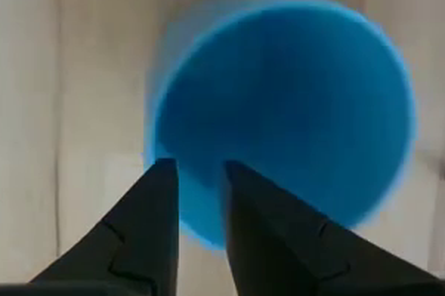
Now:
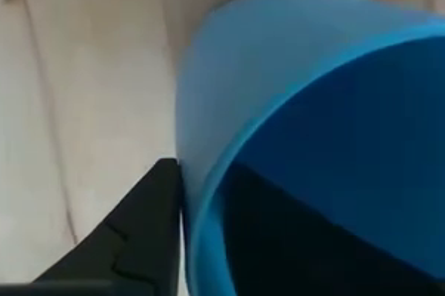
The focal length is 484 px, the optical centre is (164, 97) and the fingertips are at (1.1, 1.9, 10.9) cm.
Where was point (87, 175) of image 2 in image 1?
[78, 135]
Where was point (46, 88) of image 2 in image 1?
[61, 61]
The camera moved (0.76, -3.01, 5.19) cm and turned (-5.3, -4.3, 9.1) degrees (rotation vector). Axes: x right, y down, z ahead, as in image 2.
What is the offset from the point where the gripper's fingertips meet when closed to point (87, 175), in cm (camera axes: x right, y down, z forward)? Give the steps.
In image 1: (78, 135)
Lens distortion: small
Corrected for the turn = (78, 135) rotated by (5.3, 4.3, -9.1) degrees = (119, 100)
Shift in y = 100 - 175 = -75 px
Pixels from centre = 100 - 97 = 3 px
Depth = (focal length * move down - pixels from centre * move ahead) / shift = (484 * (-3.01) - 3 * 5.19) / (-75) = (-1456.84 - 15.57) / (-75) = -1472.41 / (-75) = 19.6 cm
Right of the camera = (x - centre x) * depth / focal length = (87 - 164) * 19.6 / 484 = -3.1 cm
Down from the camera = (y - centre y) * depth / focal length = (175 - 97) * 19.6 / 484 = 3.2 cm
From the fingertips = (right, down, depth) - fingertips = (-3.1, 3.2, 19.6) - (1.1, 1.9, 10.9) = (-4.2, 1.3, 8.7) cm
Is that point where the fingertips would close? no
